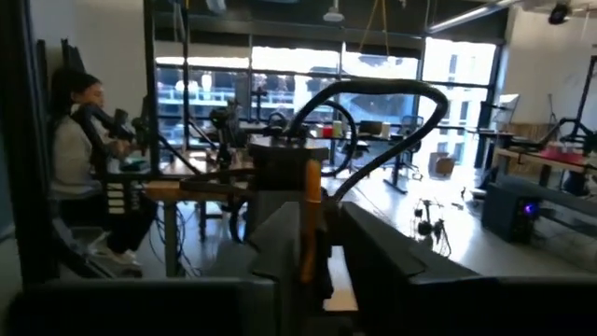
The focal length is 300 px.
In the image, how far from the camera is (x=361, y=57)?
4.348 meters

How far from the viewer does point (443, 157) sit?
488.3 centimetres

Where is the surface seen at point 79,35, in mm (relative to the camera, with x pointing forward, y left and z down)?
(3364, 2438, -1449)

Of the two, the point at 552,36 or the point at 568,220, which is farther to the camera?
the point at 552,36

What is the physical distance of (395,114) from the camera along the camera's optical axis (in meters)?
4.572

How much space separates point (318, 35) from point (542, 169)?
10.121 ft

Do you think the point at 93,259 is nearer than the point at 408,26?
Yes

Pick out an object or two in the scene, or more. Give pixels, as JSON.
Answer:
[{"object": "wooden brush handle", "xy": [311, 219]}]

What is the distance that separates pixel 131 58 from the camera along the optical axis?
3.436 metres

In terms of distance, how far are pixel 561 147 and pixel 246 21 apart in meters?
3.770

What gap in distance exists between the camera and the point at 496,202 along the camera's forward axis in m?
3.102

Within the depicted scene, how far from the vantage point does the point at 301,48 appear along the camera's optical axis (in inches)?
163.69

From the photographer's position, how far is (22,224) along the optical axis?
0.411 meters

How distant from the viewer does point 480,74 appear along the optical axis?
460.6 centimetres

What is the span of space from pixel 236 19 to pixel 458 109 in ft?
11.640

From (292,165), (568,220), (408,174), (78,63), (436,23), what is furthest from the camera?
(408,174)

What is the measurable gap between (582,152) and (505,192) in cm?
70.1

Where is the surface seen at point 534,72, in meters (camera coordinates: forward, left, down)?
(4.140, -3.291, -1.281)
